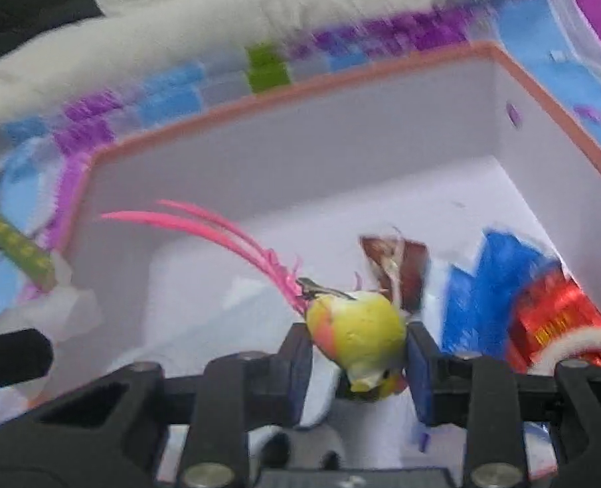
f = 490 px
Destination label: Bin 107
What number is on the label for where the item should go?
The label says the item should go to bin 107.
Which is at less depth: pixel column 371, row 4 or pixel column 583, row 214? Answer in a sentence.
In the comparison between pixel column 371, row 4 and pixel column 583, row 214, the closer to the camera is pixel column 583, row 214.
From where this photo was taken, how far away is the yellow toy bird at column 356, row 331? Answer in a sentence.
From the viewpoint of this photo, the yellow toy bird at column 356, row 331 is 0.129 metres away.
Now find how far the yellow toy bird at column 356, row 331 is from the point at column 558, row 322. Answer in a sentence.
The point at column 558, row 322 and the yellow toy bird at column 356, row 331 are 0.196 metres apart.
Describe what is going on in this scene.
A black gripper holds a small yellow-green object with long pink strands over an open, pale-walled box. Inside the box are shiny blue and red items, a brown piece and other things. A colourful patterned cloth in blue, purple and white lies around the box.
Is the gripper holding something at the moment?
Yes, it is.
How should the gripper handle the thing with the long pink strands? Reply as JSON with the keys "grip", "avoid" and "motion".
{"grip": "hold the rounded body with light, even pressure", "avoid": "pulling or pinching the thin pink strands", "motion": "move slowly so the strands do not snag on the box edge"}
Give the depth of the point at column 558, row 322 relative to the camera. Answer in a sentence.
By my estimate, the point at column 558, row 322 is 0.265 metres from the camera.
